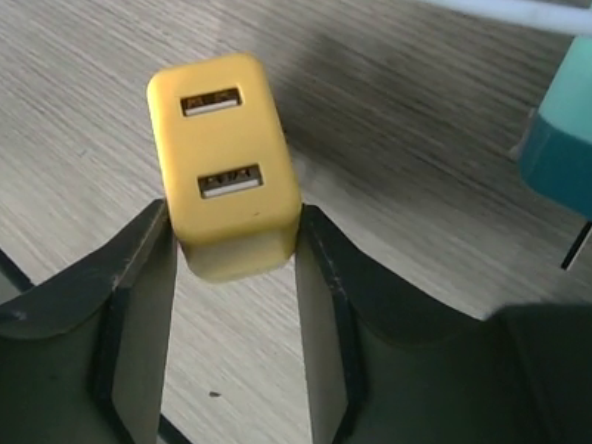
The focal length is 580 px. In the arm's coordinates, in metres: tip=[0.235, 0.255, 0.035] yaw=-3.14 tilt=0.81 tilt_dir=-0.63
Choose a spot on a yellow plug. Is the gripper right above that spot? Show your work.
Yellow plug: at (231, 182)
Spot straight below the gripper: (288, 182)
Offset right in the image ≈ 0.012 m, after correcting for the viewing angle (in raw pixels, the point is left of the landing spot)
Offset up in the image ≈ 0.020 m
Image right, in the arm's axes = (cos(yaw), sin(yaw)) = (cos(-3.14), sin(-3.14)) = (-1.000, -0.002)
Image up, in the arm's axes = (-sin(yaw), cos(yaw)) = (0.002, -1.000)
Move = offset right · image right + offset up · image up = 0.012 · (-1.000, -0.002) + 0.020 · (0.002, -1.000) = (-0.012, -0.020) m
Target = tip + move = (0.235, 0.255) + (-0.012, -0.020) = (0.223, 0.235) m
Distance to move = √((-0.012)² + (-0.020)²) = 0.023 m
Lined up (within 0.02 m)? 0.023 ≥ 0.02, so no
